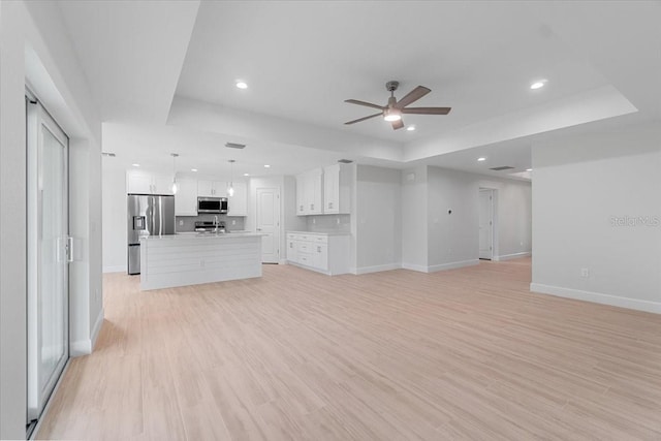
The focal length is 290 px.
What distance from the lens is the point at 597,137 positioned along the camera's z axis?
4172 mm

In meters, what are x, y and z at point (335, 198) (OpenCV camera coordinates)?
(0.11, -0.50, 6.64)

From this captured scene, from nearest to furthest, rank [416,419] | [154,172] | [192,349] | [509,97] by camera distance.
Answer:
1. [416,419]
2. [192,349]
3. [509,97]
4. [154,172]

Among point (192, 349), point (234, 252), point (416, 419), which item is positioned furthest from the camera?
point (234, 252)

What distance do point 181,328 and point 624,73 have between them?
16.6 feet

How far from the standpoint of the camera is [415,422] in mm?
1697

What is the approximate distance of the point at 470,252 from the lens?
7.57 m

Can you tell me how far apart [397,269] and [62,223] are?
241 inches

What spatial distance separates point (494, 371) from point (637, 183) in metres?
3.67

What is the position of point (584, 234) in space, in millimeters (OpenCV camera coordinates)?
(3805, 217, 4293)

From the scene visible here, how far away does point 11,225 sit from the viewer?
103 centimetres

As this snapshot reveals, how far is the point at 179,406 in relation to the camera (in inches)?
73.0

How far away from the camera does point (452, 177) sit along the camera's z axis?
719 cm

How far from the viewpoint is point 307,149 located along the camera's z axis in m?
5.07

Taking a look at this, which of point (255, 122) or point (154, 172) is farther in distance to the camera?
point (154, 172)

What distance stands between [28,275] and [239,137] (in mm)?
3048

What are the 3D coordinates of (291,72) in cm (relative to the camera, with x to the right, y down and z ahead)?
(-43, -165, 320)

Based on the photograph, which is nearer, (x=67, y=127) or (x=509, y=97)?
(x=67, y=127)

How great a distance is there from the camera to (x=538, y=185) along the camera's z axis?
4.74 metres

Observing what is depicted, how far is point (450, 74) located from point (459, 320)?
2.88 metres

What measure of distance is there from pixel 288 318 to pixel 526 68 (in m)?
3.93

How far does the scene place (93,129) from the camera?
2.89 m

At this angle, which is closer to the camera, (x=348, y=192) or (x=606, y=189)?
(x=606, y=189)
